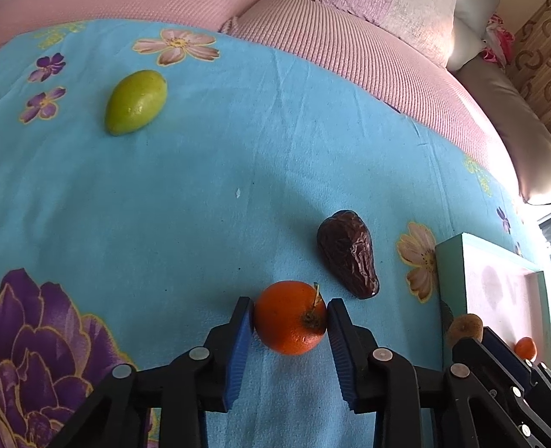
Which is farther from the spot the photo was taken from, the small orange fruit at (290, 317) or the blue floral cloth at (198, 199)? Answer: blue floral cloth
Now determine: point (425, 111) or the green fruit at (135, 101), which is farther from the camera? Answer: point (425, 111)
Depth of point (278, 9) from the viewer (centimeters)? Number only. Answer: 36.1
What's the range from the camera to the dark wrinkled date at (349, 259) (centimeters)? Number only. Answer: 14.2
